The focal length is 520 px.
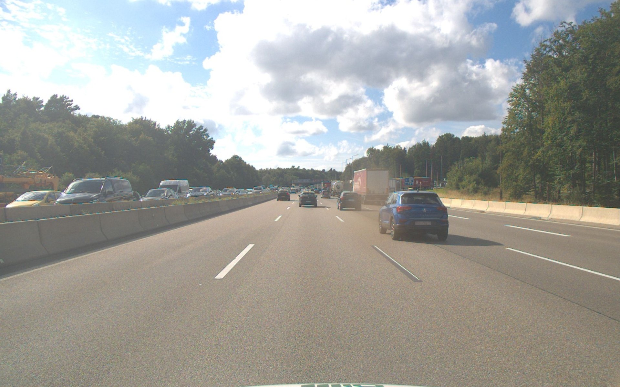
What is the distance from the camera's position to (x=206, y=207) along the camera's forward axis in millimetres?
30910

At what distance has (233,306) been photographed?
698cm

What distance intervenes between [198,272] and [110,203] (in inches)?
434

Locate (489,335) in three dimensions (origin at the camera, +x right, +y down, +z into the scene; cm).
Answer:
(186, 149, 558)

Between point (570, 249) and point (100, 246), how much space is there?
12.7 metres

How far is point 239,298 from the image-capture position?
7505 mm

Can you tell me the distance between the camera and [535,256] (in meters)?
12.6

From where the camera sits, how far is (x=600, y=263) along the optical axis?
37.7 ft

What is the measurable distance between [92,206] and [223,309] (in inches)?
502

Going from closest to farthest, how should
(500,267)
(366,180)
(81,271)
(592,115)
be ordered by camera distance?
(81,271) → (500,267) → (366,180) → (592,115)

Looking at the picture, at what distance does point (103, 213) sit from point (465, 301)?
14.0 m

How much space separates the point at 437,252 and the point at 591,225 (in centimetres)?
1477

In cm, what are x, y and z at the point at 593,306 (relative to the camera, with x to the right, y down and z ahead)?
(376, 150, 705)

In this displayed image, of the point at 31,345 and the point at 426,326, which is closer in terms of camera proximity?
the point at 31,345

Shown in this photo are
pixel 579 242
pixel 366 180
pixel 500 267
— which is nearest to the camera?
pixel 500 267

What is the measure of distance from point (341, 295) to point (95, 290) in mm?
3727

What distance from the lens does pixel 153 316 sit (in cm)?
634

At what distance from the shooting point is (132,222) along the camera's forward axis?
58.7ft

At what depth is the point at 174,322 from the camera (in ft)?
19.9

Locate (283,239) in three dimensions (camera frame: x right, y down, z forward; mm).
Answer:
(-1024, 1499, 16613)

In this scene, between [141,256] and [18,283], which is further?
[141,256]

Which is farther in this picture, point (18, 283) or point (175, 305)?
point (18, 283)

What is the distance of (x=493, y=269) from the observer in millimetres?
10391
